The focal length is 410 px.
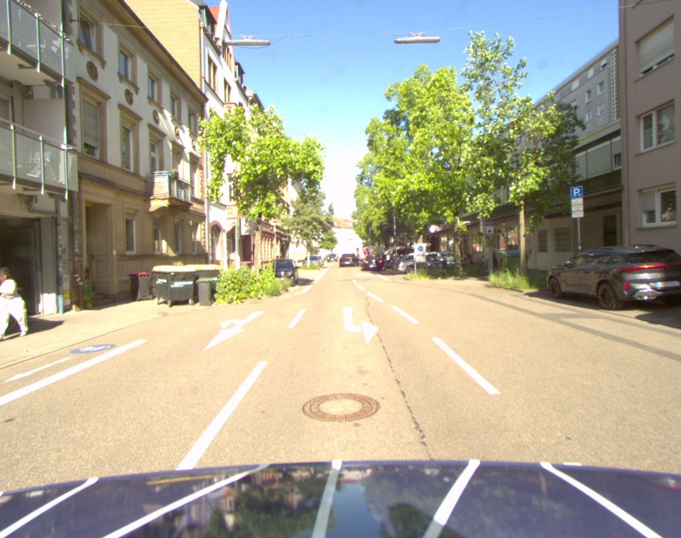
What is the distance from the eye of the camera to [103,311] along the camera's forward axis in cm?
1296

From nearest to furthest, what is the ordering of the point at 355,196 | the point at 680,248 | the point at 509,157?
the point at 680,248
the point at 509,157
the point at 355,196

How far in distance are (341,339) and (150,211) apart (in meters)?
12.3

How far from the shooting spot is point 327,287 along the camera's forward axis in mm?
20599

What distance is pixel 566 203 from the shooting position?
16578mm

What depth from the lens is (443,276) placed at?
2375 cm

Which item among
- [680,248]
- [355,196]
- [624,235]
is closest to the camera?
[680,248]

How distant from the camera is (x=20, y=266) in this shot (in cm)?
1134

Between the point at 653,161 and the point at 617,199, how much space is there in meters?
3.61

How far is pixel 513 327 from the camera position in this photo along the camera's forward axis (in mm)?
9009

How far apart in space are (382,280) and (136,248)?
13.5m

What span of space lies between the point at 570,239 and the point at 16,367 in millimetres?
26877

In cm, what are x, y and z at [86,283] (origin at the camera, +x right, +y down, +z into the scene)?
(-779, 44, 1244)

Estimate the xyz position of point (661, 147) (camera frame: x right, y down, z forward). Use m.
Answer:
(11.24, -4.28, 14.22)

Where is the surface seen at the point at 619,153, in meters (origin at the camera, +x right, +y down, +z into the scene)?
(13.21, -5.50, 19.22)

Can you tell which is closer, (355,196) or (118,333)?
(118,333)

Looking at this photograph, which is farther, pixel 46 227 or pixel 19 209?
pixel 46 227

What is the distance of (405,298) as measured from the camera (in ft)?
48.6

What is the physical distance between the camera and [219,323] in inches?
422

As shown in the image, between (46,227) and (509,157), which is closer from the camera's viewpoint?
(46,227)

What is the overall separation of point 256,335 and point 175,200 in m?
10.7

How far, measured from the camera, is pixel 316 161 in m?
14.8

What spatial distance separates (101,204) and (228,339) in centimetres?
848
